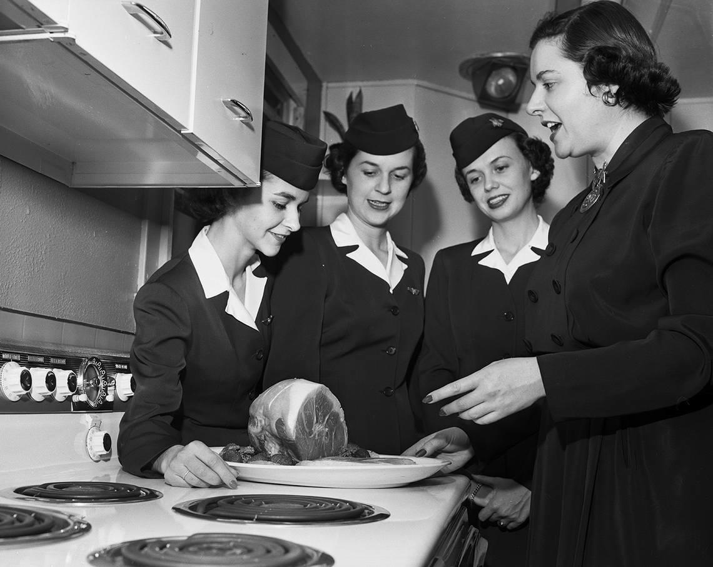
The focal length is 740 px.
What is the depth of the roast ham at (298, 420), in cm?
136.1
